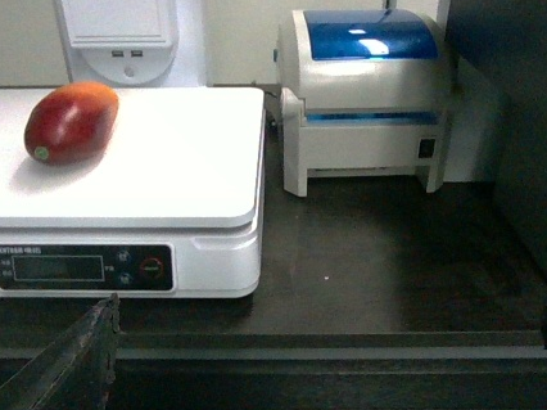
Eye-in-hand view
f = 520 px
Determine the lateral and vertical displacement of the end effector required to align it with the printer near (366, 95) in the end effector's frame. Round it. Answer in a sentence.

It's 7 centimetres to the right and 10 centimetres down in the gripper's frame.

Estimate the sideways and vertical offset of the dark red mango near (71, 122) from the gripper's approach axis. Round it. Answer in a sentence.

Move the gripper 18 centimetres to the left and 8 centimetres down.

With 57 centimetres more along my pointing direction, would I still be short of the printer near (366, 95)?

no

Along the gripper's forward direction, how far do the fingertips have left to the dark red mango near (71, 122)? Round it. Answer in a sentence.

Depth-wise, along the approach, the dark red mango near (71, 122) lies in front of the fingers by 30 centimetres.

